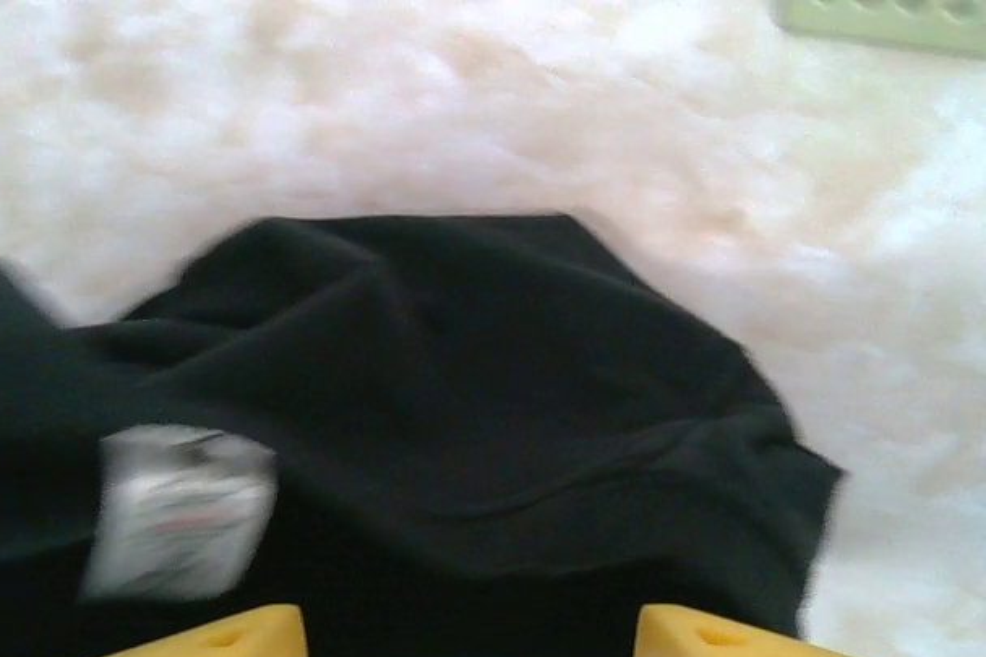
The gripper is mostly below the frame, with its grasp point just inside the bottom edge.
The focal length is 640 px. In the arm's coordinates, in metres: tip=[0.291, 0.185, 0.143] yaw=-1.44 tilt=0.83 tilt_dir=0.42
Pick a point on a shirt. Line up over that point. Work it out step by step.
Shirt: pixel (435, 406)
Where the gripper would land: (587, 625)
Offset right in the picture ≈ -0.039 m
Offset up in the picture ≈ 0.068 m
Picture right, in the arm's axes = (cos(yaw), sin(yaw)) = (cos(-1.44), sin(-1.44)) = (0.130, -0.991)
Picture up, in the arm's axes = (-sin(yaw), cos(yaw)) = (0.991, 0.130)
Move = offset right × picture right + offset up × picture up = -0.039 × (0.130, -0.991) + 0.068 × (0.991, 0.130) = (0.062, 0.047) m
Goal = tip + move = (0.291, 0.185) + (0.062, 0.047) = (0.353, 0.232) m
Length of the move = √(0.062² + 0.047²) = 0.078 m
Already lined up (within 0.02 m)? 0.078 ≥ 0.02, so no
